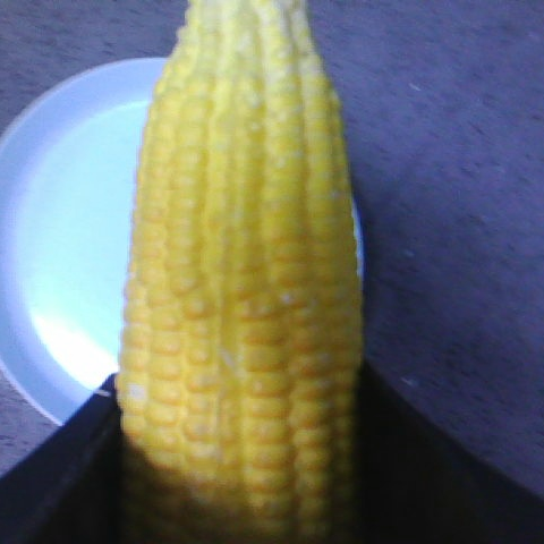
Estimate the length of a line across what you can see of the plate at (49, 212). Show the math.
Real size: about 15.6 cm
Opposite edges: (26, 397), (75, 76)
Size in the image = sqrt((75 - 26)^2 + (397 - 76)^2) = 325 px
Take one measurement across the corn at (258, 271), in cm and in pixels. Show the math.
Real size: about 3.9 cm
Opposite edges: (128, 271), (355, 271)
Size in the image = 355 - 128 = 227 px
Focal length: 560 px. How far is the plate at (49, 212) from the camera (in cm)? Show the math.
Depth = focal length * real size / size in the image = 560 * 15.6 / 325 = 26.9 cm
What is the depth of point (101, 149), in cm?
29.0
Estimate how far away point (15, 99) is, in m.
0.301
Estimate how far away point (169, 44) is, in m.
0.300
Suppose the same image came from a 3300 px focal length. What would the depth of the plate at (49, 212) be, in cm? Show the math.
Depth = focal length * real size / size in the image = 3300 * 15.6 / 325 = 158.4 cm
